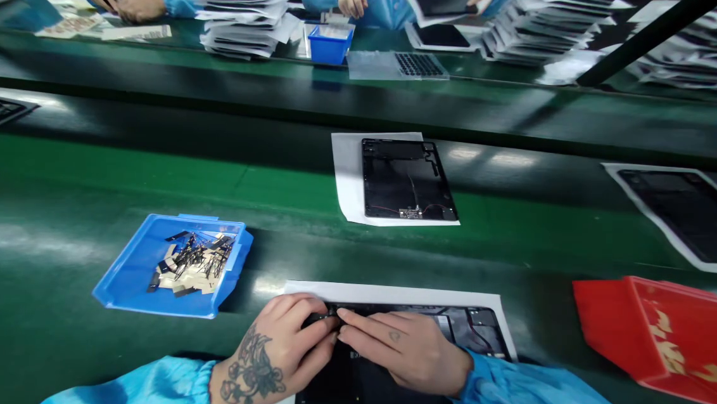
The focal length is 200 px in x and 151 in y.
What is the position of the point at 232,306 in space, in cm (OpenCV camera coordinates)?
(-16.2, 17.9, 23.0)

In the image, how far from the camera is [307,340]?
0.591 feet

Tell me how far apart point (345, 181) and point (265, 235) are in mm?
187

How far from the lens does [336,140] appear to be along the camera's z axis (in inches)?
16.95

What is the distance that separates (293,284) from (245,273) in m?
0.073

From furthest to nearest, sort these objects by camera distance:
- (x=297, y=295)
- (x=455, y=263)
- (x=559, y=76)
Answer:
(x=559, y=76)
(x=455, y=263)
(x=297, y=295)

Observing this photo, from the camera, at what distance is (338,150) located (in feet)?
1.360

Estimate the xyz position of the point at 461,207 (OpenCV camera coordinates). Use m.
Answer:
(0.175, 0.013, 0.386)

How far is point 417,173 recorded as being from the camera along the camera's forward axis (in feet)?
1.376

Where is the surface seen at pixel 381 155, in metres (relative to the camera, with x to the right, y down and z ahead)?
(0.044, -0.126, 0.432)

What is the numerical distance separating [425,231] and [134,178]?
1.723 feet

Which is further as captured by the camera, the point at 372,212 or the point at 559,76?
the point at 559,76

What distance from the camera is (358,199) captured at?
0.356 meters

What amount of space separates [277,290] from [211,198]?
225 mm

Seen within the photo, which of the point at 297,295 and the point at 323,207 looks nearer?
the point at 297,295

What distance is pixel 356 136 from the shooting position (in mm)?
445

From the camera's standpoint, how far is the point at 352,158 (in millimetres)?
411

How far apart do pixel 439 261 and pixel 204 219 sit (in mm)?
334

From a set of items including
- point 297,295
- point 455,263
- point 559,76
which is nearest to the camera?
point 297,295

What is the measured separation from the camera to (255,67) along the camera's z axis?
582mm

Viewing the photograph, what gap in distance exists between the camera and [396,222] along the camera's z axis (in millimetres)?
342

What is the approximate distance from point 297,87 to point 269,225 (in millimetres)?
649
